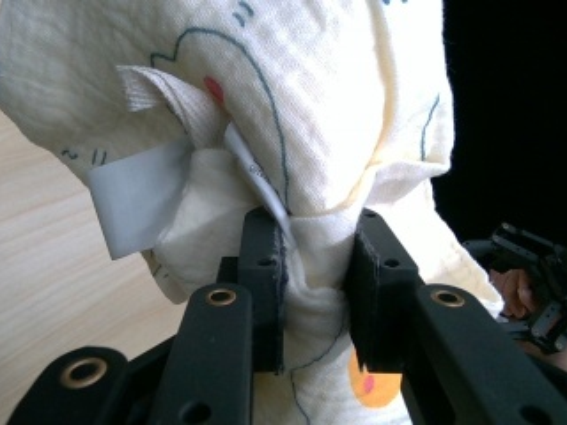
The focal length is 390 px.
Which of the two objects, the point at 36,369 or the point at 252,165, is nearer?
the point at 252,165

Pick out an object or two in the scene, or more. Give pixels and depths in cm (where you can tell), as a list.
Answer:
- white label [137,200]
- cloth [273,114]: 8.0 cm

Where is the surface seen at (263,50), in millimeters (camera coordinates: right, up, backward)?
(-4, 33, -77)

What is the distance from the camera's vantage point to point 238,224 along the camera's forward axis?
0.094 metres

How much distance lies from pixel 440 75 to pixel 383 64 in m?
0.017

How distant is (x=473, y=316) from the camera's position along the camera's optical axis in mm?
66

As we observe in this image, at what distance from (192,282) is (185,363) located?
4.2cm

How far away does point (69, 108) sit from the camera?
10.1cm

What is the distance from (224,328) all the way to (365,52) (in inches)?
2.49

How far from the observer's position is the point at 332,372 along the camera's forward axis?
90 millimetres

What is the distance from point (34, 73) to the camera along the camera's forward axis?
3.80 inches

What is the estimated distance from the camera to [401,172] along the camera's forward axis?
9.6 centimetres

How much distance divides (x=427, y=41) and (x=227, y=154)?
5.3cm

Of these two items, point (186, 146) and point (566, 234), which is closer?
point (186, 146)

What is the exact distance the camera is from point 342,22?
79 mm

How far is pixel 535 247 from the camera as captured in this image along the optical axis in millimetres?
403

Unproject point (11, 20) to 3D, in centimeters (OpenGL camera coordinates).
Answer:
(-6.8, 4.8, -9.4)

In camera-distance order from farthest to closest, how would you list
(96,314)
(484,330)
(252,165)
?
(96,314), (252,165), (484,330)
